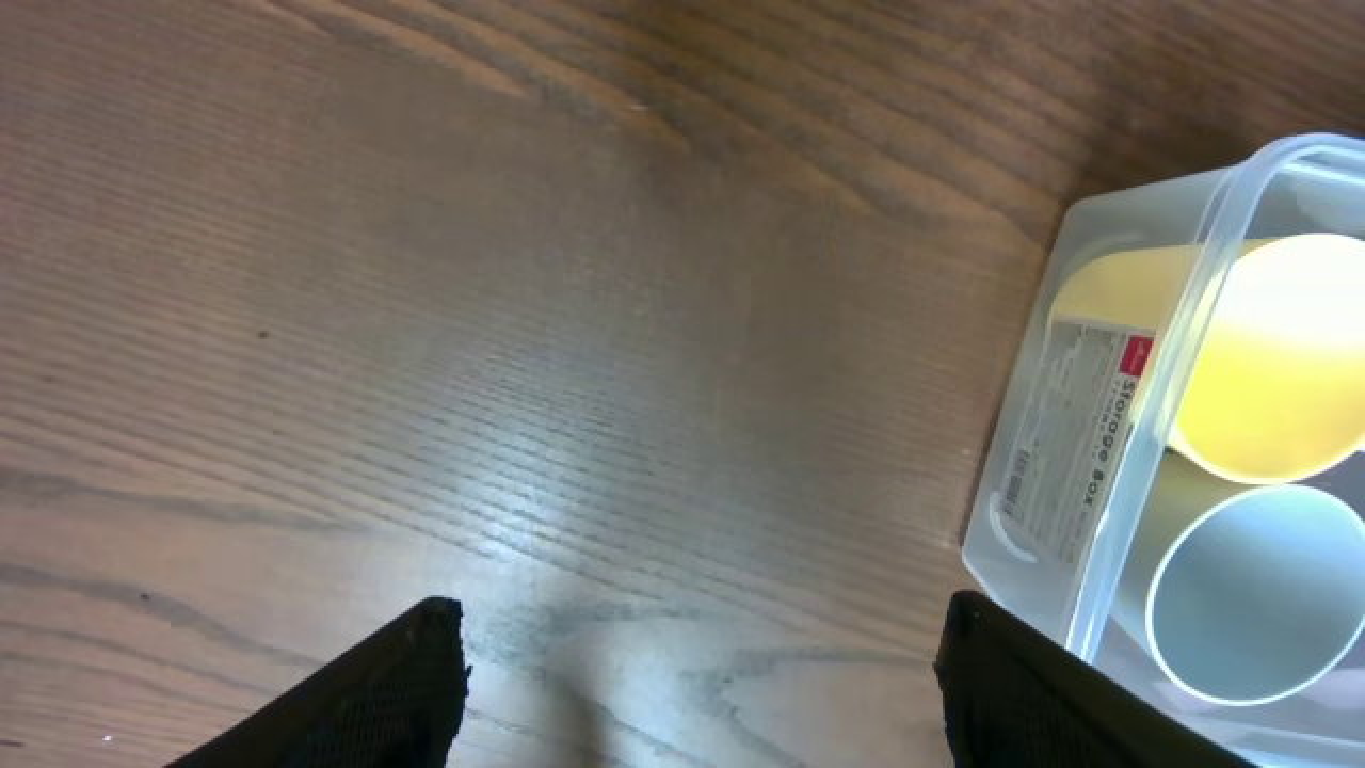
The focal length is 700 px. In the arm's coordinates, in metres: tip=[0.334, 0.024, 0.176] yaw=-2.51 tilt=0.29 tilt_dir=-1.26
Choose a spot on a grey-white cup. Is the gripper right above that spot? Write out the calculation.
Grey-white cup: pixel (1240, 604)
Going straight down, the gripper lands at: (642, 384)
Error right in the image ≈ 0.215 m
Error up in the image ≈ -0.072 m
Image right, in the arm's axes = (cos(yaw), sin(yaw)) = (cos(-2.51), sin(-2.51)) = (-0.807, -0.590)
Image up, in the arm's axes = (-sin(yaw), cos(yaw)) = (0.590, -0.807)
Move = error right * image right + error up * image up = 0.215 * (-0.807, -0.590) + (-0.072) * (0.590, -0.807) = (-0.216, -0.069) m
New position = tip + move = (0.334, 0.024) + (-0.216, -0.069) = (0.118, -0.045) m
Distance to move = sqrt((-0.216)^2 + (-0.069)^2) = 0.227 m
Lined up (within 0.02 m)? 0.227 >= 0.02, so no
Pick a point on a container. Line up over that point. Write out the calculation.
Container: pixel (1088, 434)
Going straight down, the gripper lands at: (642, 384)
Error right in the image ≈ 0.142 m
Error up in the image ≈ -0.005 m
Image right, in the arm's axes = (cos(yaw), sin(yaw)) = (cos(-2.51), sin(-2.51)) = (-0.807, -0.590)
Image up, in the arm's axes = (-sin(yaw), cos(yaw)) = (0.590, -0.807)
Move = error right * image right + error up * image up = 0.142 * (-0.807, -0.590) + (-0.005) * (0.590, -0.807) = (-0.118, -0.080) m
New position = tip + move = (0.334, 0.024) + (-0.118, -0.080) = (0.216, -0.056) m
Distance to move = sqrt((-0.118)^2 + (-0.080)^2) = 0.143 m
Already lined up (within 0.02 m)? 0.143 >= 0.02, so no
